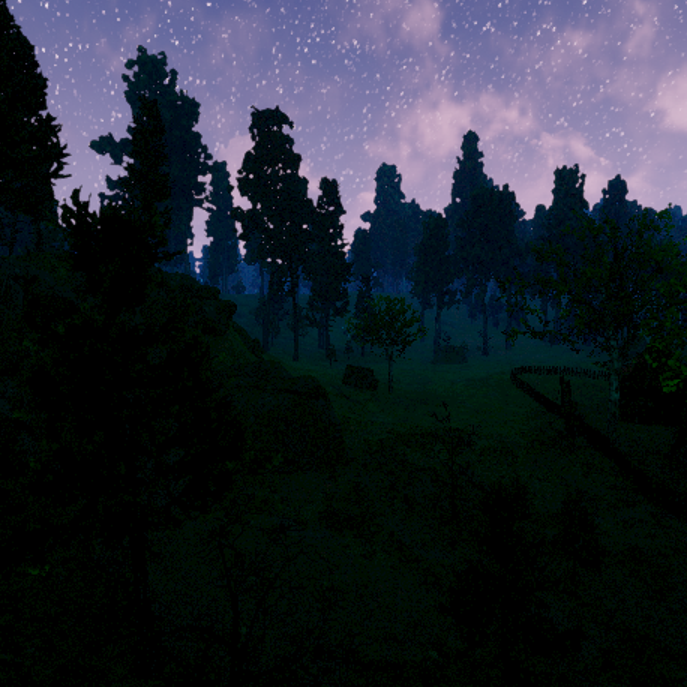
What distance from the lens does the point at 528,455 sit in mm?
33335

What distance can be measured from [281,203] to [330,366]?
2739cm

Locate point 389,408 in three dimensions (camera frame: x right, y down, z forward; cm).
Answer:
(422, 598, 4448)

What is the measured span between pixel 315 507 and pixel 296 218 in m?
62.2

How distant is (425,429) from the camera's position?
38.6 metres

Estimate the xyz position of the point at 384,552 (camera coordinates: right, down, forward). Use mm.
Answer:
(1720, 8675, 20315)

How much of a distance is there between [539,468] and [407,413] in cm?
1398

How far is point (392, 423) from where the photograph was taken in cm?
3998

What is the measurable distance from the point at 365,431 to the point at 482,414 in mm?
13197

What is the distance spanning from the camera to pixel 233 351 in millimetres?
42836

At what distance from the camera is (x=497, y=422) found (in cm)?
4173

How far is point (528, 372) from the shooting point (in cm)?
6808

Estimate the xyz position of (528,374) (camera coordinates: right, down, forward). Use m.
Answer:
(25.73, 4.23, 66.17)

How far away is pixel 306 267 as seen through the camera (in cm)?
7819

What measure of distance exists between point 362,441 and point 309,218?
5077cm

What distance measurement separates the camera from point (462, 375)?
73.4 metres

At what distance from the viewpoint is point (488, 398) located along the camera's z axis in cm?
5294
